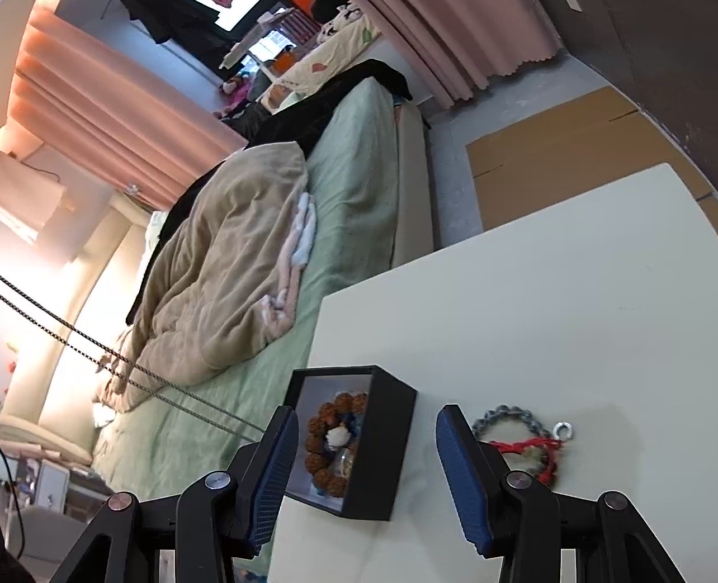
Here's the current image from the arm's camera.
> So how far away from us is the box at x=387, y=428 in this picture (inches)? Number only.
9.6
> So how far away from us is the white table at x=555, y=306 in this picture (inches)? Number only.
9.2
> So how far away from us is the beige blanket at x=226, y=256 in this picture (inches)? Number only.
26.0
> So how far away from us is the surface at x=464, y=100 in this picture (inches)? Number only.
57.2
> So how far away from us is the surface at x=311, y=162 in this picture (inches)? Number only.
35.5
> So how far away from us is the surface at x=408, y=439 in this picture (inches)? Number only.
10.3
